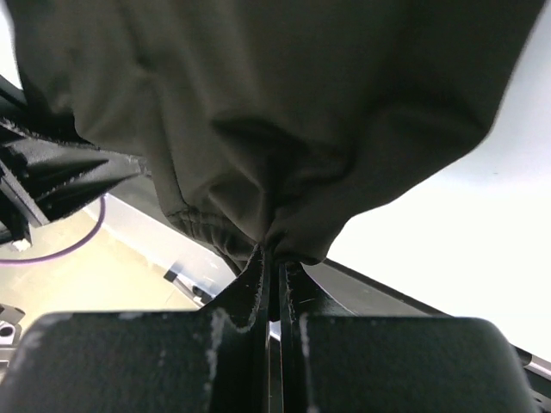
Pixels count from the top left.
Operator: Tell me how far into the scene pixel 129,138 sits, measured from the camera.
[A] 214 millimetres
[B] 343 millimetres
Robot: A
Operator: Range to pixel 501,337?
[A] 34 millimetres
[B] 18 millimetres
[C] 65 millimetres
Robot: A
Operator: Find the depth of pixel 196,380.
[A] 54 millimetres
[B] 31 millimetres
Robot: B
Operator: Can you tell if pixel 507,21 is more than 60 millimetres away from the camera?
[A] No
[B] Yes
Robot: B
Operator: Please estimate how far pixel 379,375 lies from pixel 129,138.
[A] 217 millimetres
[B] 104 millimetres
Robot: A
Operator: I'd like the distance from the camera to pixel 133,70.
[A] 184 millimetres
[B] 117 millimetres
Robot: A
